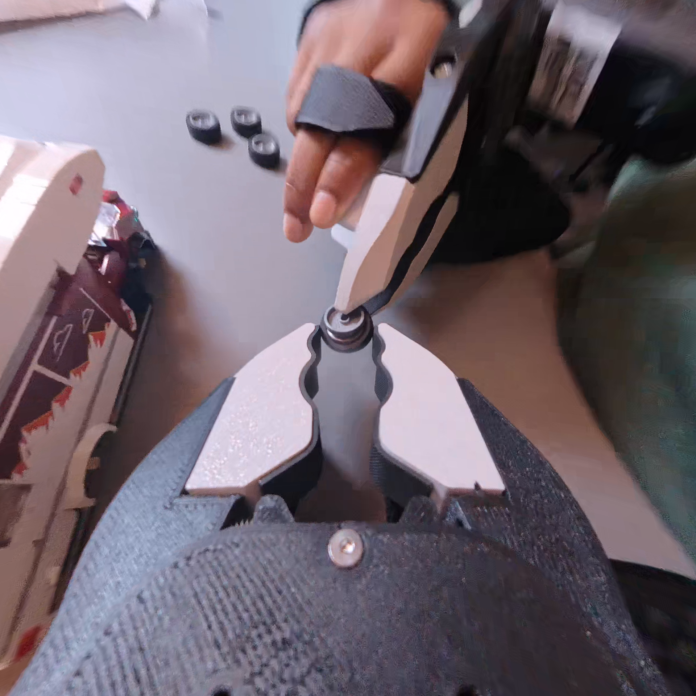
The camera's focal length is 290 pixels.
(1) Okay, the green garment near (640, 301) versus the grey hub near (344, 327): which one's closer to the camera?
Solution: The grey hub is the nearer one.
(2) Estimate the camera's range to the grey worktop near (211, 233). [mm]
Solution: 193 mm.
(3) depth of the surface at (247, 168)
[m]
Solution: That's 0.227 m.
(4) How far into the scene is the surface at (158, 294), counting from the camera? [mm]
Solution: Estimated at 167 mm.
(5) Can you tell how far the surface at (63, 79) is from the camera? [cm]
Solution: About 22.5 cm.
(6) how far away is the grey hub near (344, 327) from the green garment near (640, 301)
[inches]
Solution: Somewhere around 7.3 in.
